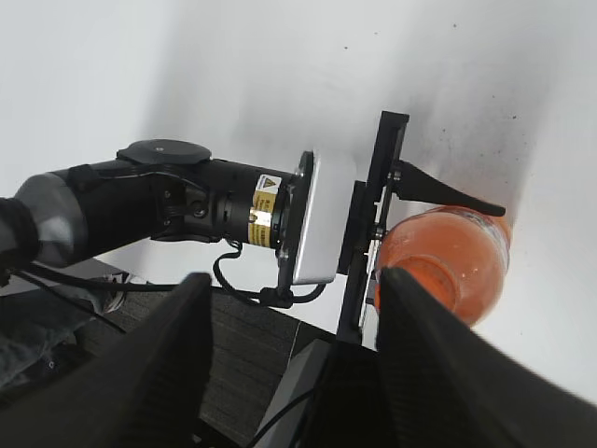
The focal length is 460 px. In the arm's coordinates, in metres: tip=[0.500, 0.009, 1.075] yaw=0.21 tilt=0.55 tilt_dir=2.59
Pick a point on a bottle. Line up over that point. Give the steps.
Bottle: at (452, 247)
Spot straight below the gripper: (388, 243)
Offset right in the image ≈ 0.032 m
Offset up in the image ≈ 0.000 m
Image right, in the arm's axes = (cos(yaw), sin(yaw)) = (cos(0.21), sin(0.21)) = (0.978, 0.208)
Image up, in the arm's axes = (-sin(yaw), cos(yaw)) = (-0.208, 0.978)
Move = offset right × image right + offset up × image up = 0.032 × (0.978, 0.208) + 0.000 × (-0.208, 0.978) = (0.031, 0.007) m
Goal = tip + move = (0.500, 0.009) + (0.031, 0.007) = (0.531, 0.016) m
Length of the move = √(0.031² + 0.007²) = 0.032 m
Lined up before moving (within 0.02 m)? 0.032 ≥ 0.02, so no
